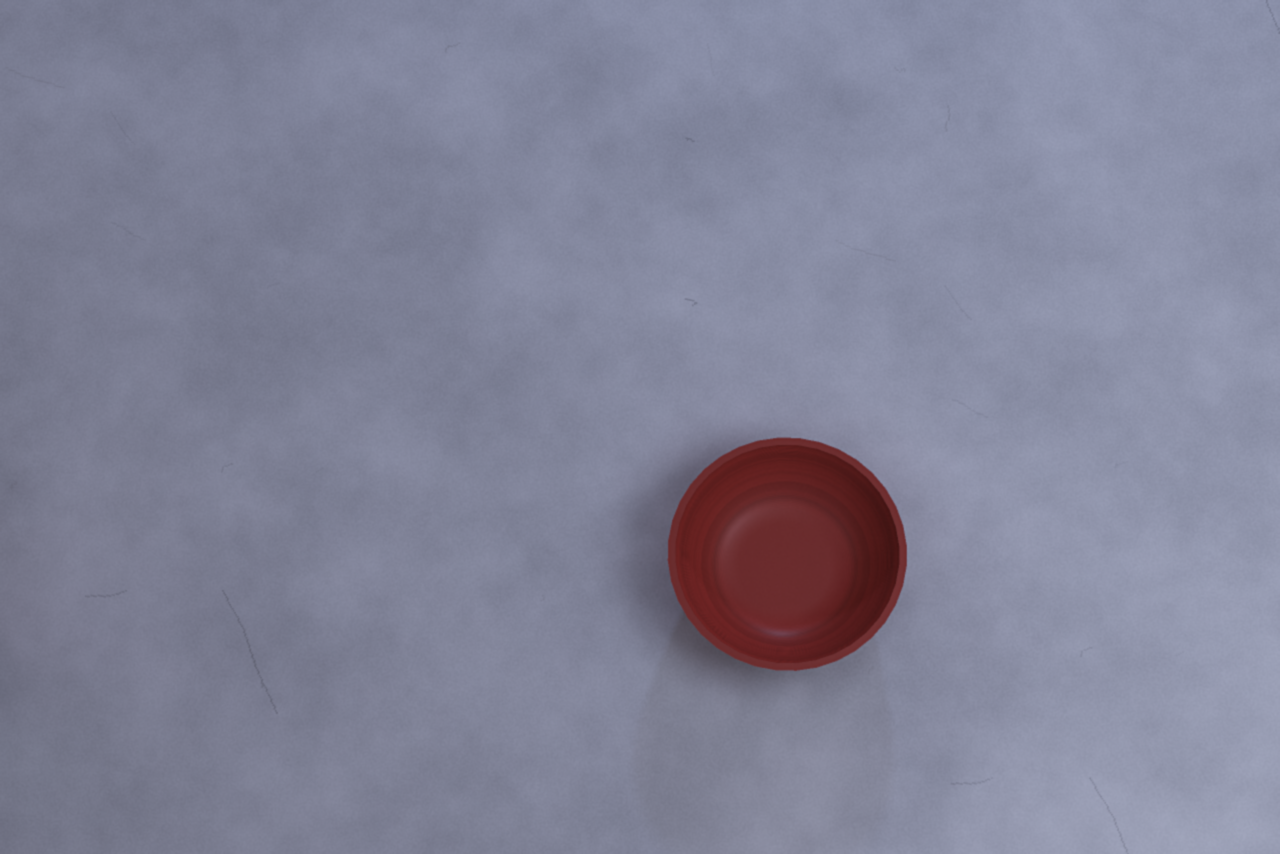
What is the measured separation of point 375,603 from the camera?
1.422 meters

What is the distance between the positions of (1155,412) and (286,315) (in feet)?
1.168

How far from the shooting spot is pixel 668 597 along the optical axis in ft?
4.668

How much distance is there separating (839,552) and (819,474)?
0.107 ft

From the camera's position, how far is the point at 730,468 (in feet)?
4.635

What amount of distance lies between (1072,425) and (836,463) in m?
0.103

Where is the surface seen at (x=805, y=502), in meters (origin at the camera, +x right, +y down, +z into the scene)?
(0.066, 0.030, 1.427)

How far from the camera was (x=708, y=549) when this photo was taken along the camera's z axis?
55.87 inches

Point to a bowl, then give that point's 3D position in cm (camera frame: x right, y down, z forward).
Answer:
[787, 554], at (5.9, 5.1, 142.3)

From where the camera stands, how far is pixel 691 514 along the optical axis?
4.623ft

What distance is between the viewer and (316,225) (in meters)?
1.464

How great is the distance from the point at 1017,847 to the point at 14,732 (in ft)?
1.308

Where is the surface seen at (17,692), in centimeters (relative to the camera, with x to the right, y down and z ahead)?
(-24.7, 10.5, 141.3)

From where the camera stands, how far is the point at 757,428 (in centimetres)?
144.1

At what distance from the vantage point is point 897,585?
1.395 metres
